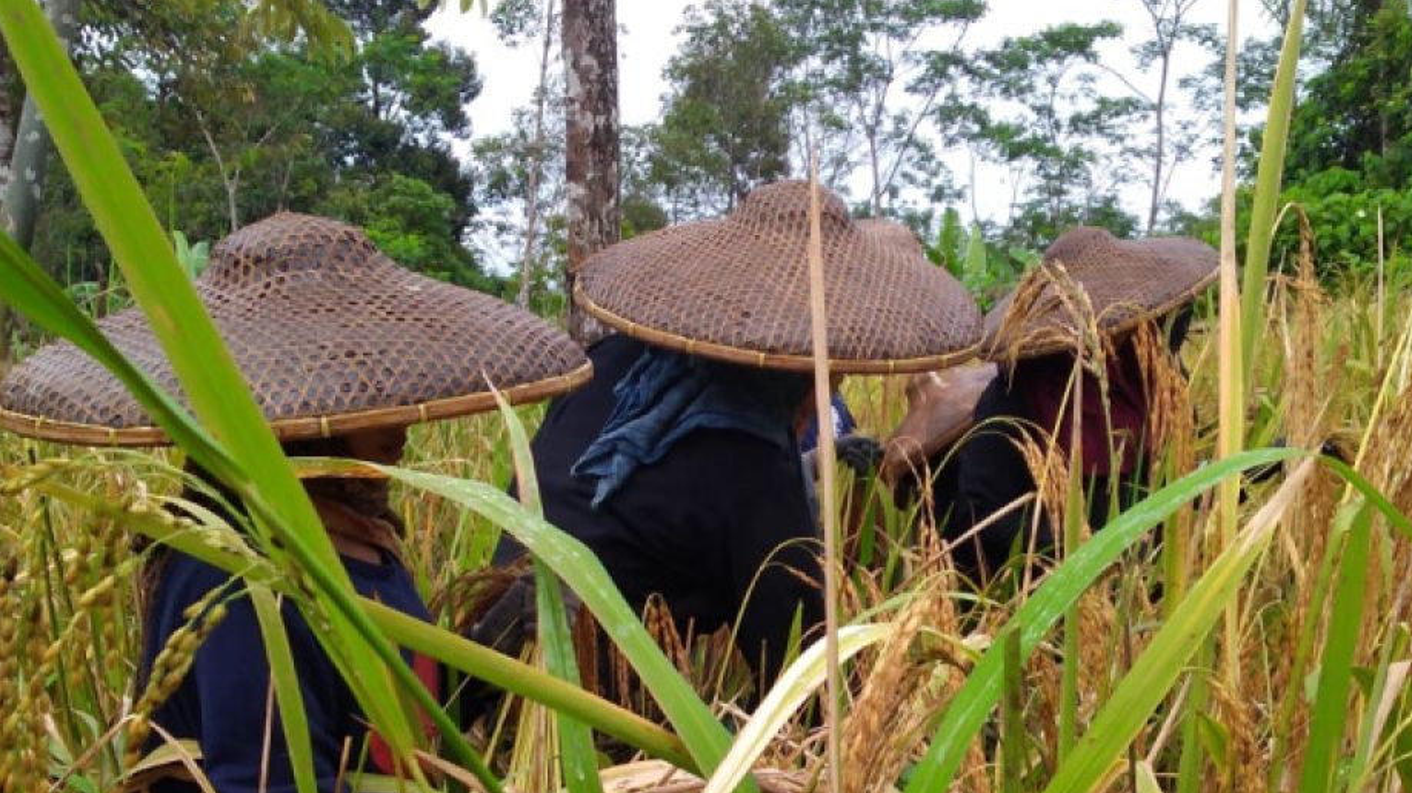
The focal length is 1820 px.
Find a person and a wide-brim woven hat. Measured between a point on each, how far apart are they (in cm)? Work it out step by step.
Person: at (320, 401), depth: about 164.9 cm
Wide-brim woven hat: at (308, 346), depth: about 170.2 cm
Offset across the image: about 6.4 cm
Depth offset = 170.2 - 164.9 = 5.3 cm
Total distance = sqrt(offset across the image^2 + depth offset^2) = sqrt(6.4^2 + 5.3^2) = 8.3 cm
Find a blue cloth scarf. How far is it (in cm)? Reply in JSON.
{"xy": [680, 412], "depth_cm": 235.5}
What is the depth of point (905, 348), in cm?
227.3
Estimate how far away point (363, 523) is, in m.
1.86
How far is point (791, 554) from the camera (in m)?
2.38
